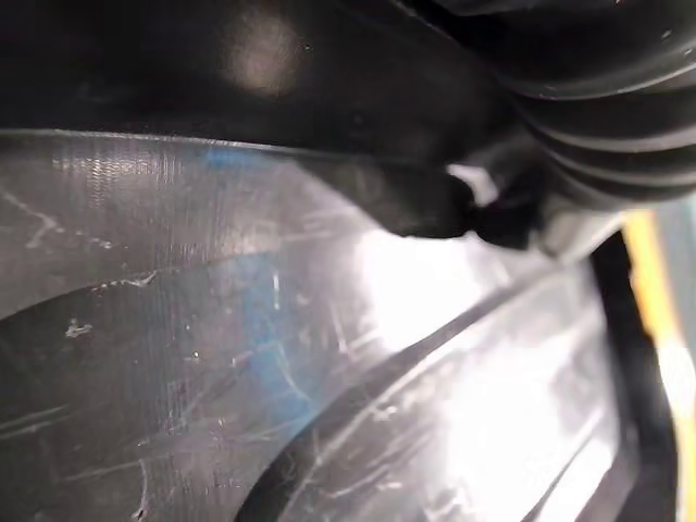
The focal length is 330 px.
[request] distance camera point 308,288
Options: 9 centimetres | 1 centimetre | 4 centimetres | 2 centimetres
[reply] 9 centimetres
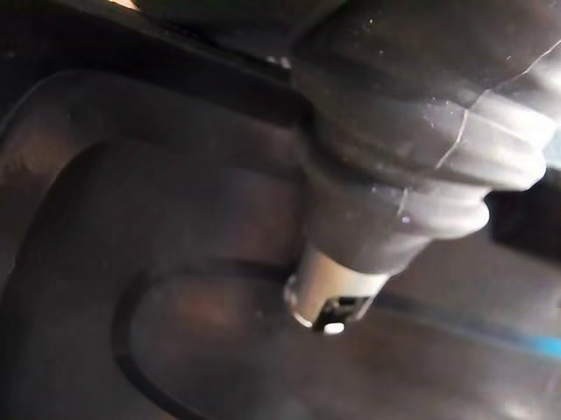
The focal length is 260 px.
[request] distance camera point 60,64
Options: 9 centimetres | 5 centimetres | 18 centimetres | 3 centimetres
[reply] 9 centimetres
